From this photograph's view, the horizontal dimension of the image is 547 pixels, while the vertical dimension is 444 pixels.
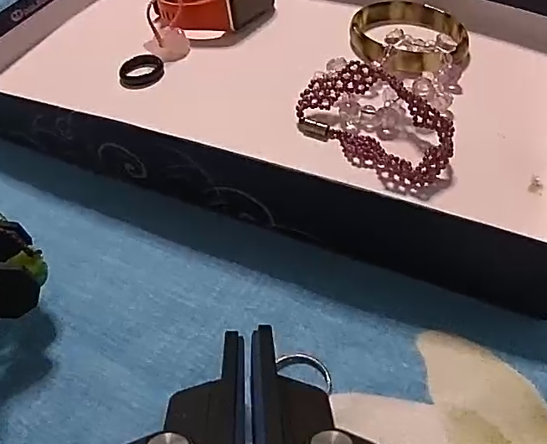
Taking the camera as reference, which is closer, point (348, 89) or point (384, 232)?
point (384, 232)

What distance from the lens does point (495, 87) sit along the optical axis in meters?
0.222

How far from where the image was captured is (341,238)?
15.9 centimetres

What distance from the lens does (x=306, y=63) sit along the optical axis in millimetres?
239

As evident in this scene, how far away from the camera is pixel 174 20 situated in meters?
0.248

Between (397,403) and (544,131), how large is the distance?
141 mm

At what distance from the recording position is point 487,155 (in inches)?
7.59

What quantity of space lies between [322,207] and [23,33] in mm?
227

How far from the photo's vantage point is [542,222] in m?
0.169

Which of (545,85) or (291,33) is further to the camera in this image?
(291,33)

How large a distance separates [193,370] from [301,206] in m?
0.058

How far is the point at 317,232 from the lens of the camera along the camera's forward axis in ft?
0.530

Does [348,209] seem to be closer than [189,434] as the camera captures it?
No

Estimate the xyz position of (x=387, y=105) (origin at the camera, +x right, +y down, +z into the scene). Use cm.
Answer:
(4.7, -4.7, 20.4)

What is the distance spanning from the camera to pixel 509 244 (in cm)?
12.8

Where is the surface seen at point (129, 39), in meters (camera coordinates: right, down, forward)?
(-0.080, -0.103, 0.268)

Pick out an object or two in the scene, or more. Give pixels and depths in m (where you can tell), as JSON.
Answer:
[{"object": "dark blue tray", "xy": [257, 193], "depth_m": 0.161}, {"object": "silver ring", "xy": [303, 367]}]

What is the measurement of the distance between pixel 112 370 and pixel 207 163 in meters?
0.070
